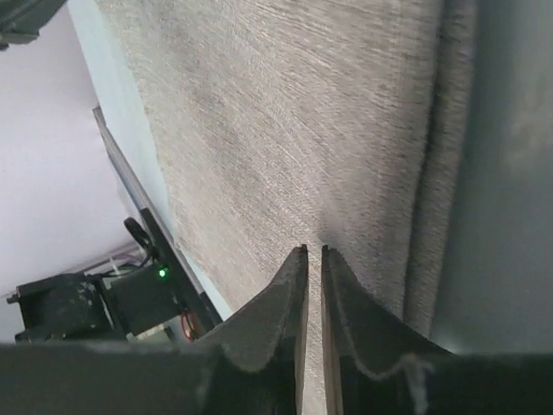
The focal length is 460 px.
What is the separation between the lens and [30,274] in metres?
0.805

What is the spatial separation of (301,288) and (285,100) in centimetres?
5.9

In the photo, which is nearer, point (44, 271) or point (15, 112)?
point (15, 112)

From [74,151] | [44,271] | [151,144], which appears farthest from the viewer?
[44,271]

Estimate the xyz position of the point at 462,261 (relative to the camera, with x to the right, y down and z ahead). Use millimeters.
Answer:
(40, 12, 97)

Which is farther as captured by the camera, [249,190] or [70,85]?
[70,85]

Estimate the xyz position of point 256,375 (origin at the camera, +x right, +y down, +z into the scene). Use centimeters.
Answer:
(-0.2, 1.5, 4.1)

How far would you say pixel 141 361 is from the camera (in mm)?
34

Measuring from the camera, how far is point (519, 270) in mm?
83

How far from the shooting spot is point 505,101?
7.3 cm

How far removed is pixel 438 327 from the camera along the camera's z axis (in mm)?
114

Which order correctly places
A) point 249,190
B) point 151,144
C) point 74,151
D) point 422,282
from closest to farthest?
point 422,282 → point 249,190 → point 151,144 → point 74,151

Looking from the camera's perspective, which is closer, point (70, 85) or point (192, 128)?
point (192, 128)

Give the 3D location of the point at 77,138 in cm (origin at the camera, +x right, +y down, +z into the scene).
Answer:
(-28.5, -10.0, 69.6)

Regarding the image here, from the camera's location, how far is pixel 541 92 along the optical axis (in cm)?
6.6

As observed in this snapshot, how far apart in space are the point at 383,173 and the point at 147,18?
0.615 feet

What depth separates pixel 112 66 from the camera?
1.354ft

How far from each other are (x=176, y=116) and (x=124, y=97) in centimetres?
17.3

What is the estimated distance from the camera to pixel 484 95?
7.6 centimetres

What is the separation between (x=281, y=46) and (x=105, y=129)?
56.1 cm

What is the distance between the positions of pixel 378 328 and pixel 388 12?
59 millimetres

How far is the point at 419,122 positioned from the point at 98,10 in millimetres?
360

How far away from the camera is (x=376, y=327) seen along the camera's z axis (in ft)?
0.270
